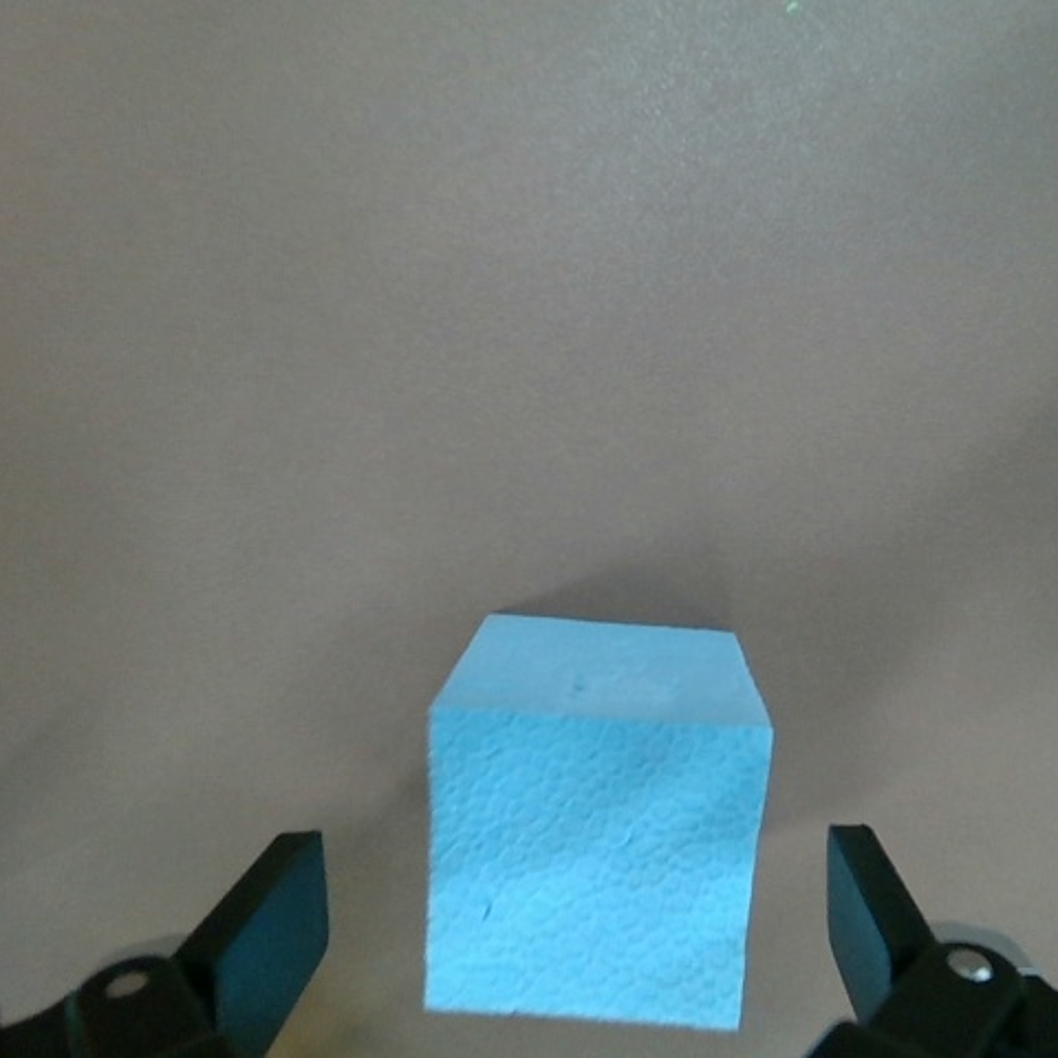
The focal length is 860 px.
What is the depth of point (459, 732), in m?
0.147
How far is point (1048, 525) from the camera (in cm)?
19.9
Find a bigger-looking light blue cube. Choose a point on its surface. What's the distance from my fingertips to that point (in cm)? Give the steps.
Where the fingertips would meet: at (577, 843), depth ≈ 16.4 cm
Bigger-looking light blue cube: at (600, 750), depth ≈ 14.7 cm
Forward = object depth − fingertip depth = 14.7 − 16.4 = -1.7 cm
Right of the fingertips ≈ 0.5 cm
Down from the fingertips ≈ -2.2 cm
Total distance = √(forward² + right² + down²) = √((-1.7)² + 0.5² + (-2.2)²) = 2.8 cm
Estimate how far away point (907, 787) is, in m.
0.210
